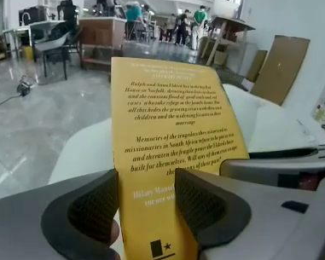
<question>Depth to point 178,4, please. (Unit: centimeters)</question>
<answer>approximately 430.3 cm</answer>
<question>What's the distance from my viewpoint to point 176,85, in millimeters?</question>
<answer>approximately 142 mm</answer>
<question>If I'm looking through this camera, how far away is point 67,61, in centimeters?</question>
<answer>approximately 170.0 cm</answer>
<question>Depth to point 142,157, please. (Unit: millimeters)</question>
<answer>approximately 104 mm</answer>
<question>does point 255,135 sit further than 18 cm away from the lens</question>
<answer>yep</answer>
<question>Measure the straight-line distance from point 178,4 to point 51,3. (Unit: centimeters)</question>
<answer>approximately 546.3 cm</answer>
